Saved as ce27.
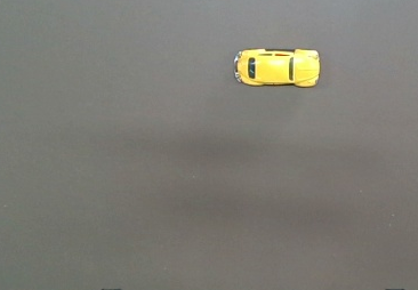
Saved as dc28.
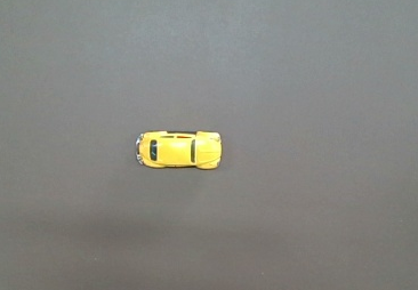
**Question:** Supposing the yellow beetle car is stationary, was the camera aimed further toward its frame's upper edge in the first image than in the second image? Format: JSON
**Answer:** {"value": "no"}

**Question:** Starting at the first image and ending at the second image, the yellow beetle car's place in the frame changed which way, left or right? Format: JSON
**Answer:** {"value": "left"}

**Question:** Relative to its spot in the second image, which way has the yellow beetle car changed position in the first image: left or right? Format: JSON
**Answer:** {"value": "right"}

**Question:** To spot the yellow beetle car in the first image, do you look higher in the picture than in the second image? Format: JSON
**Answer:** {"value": "yes"}

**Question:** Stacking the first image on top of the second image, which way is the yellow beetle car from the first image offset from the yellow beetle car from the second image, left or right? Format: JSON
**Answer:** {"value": "right"}

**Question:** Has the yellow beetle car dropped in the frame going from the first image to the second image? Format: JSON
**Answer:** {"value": "yes"}

